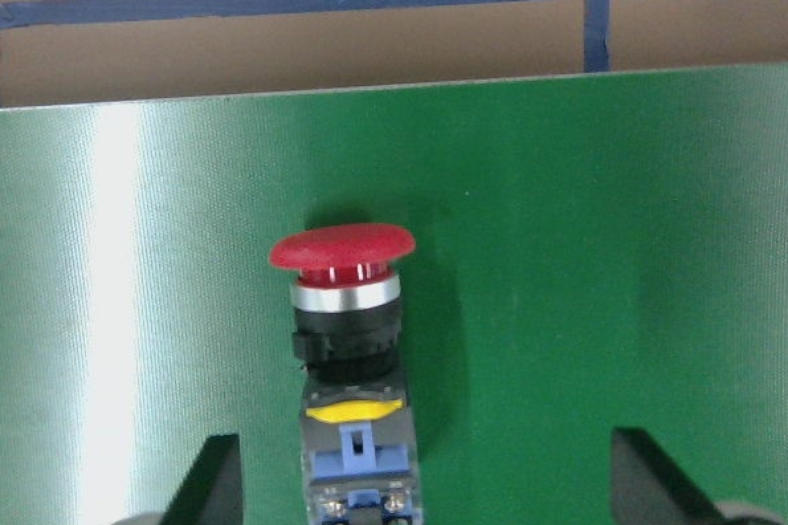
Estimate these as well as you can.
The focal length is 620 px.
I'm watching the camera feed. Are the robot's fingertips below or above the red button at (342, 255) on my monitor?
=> below
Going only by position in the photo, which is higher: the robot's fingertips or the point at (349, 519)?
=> the robot's fingertips
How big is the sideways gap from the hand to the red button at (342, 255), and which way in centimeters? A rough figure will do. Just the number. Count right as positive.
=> -2
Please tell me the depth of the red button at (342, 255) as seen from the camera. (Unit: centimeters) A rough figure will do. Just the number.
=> 16
